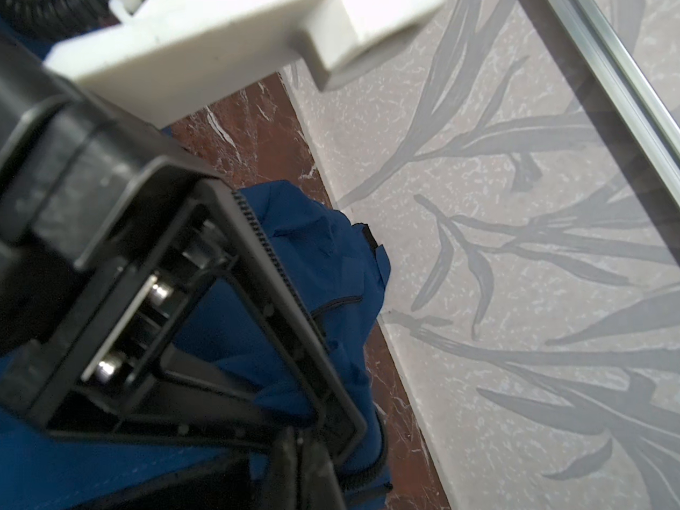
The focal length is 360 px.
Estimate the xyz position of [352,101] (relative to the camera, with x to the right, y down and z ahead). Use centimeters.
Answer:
(1.8, -25.2, 63.6)

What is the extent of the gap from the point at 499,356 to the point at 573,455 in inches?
5.07

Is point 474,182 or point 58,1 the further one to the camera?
point 474,182

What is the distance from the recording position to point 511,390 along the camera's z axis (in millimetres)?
534

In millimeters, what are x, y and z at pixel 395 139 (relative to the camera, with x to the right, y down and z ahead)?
(85, -175, 595)

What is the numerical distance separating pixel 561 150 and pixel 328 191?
1.132 feet

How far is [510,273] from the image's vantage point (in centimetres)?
51.7

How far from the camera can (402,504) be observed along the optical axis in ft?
1.62

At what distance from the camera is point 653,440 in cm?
45.0

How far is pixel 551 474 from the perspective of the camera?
516 mm

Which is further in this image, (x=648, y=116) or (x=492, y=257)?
(x=492, y=257)

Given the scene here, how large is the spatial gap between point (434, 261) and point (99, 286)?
1.781ft

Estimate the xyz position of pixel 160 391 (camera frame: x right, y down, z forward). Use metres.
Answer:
(-0.047, 0.033, 0.090)

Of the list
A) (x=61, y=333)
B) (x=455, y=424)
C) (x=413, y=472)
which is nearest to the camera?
(x=61, y=333)

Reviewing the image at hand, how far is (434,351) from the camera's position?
0.59 metres

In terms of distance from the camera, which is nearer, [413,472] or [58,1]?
[58,1]

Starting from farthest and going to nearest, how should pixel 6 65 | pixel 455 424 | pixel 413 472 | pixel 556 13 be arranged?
pixel 455 424 > pixel 413 472 > pixel 556 13 > pixel 6 65

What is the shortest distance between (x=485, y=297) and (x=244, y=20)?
0.53 m

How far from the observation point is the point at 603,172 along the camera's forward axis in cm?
44.6

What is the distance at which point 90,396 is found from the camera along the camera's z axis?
76 millimetres

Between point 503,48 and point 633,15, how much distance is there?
122 mm

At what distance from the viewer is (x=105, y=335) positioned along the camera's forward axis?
0.07 meters

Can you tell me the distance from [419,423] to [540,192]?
0.36 m
